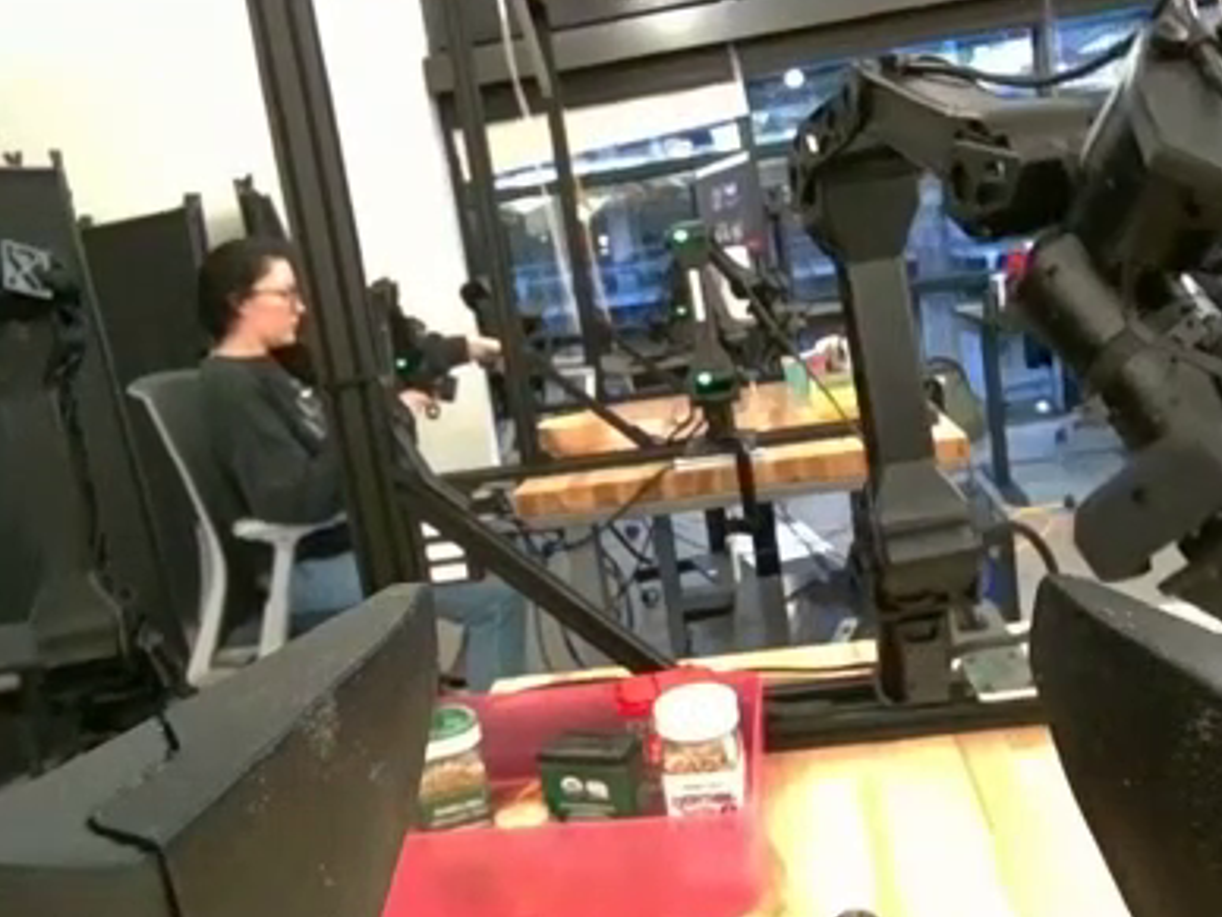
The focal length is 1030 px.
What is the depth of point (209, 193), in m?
3.814
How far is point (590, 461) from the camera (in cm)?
191.0
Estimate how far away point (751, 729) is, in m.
0.642
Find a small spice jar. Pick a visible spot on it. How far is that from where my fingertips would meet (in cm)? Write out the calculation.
Where the fingertips would meet: at (762, 639), depth ~ 10.9 cm
Small spice jar: at (700, 707), depth ~ 56.1 cm
Forward = object depth - fingertip depth = 56.1 - 10.9 = 45.2 cm
Right of the fingertips ~ 1.1 cm
Down from the fingertips ~ 11.4 cm
Straight-line distance = sqrt(forward**2 + right**2 + down**2) = sqrt(45.2**2 + 1.1**2 + 11.4**2) = 46.6 cm
